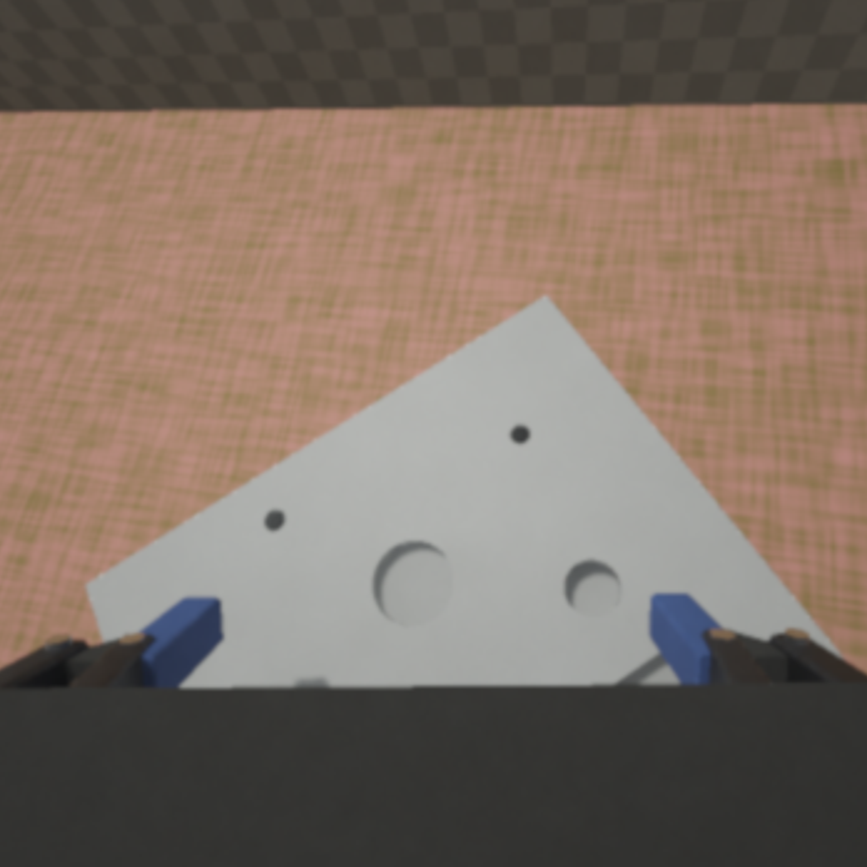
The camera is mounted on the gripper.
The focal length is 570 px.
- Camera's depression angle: 66°
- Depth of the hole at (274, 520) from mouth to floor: 1 centimetre
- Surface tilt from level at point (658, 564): 0°
